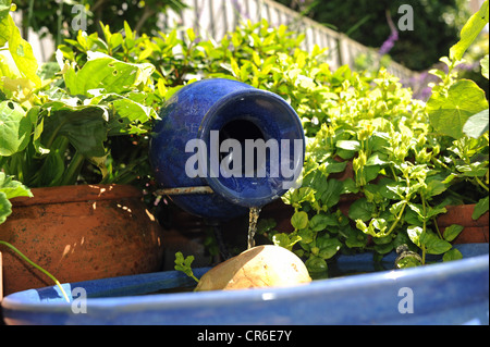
(1) Quick one: depth of the green leaf at pixel (106,75)? Answer in cm. Round it.
Solution: Approx. 109 centimetres.
(2) Is the rim of terracotta pot at pixel (77,194) nearer the camera than pixel (397,294), or is it the reverse?
Solution: Pixel (397,294).
(3) How much is the distance from the blue glazed pottery at pixel (209,150) to the rim of terracotta pot at pixel (77,194)? Answer in cm. Round it.
Solution: Approx. 20 centimetres.
(4) For the blue glazed pottery at pixel (209,150) and pixel (437,287), whose distance to the camera is larger?
Solution: The blue glazed pottery at pixel (209,150).
(5) Say how far the green leaf at pixel (106,75) is from pixel (278,110). Answer in cm. Round it.
Solution: Approx. 25 centimetres.
(6) Let me know the depth of pixel (278,110). Answer in cm. Round it.
Solution: Approx. 111 centimetres.
(7) Can you measure pixel (397,294) to pixel (443,228)? Answer in cm. Round it.
Solution: Approx. 36 centimetres.
